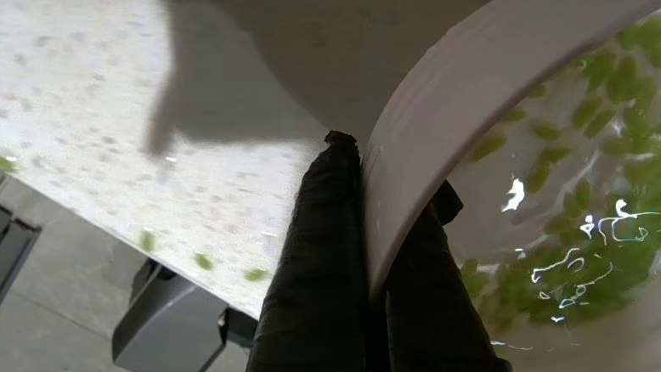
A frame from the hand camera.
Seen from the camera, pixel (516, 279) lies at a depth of 16.2 cm.
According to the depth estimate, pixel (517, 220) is 16.0 cm from the camera.
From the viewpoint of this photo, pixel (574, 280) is 16.1 cm away.
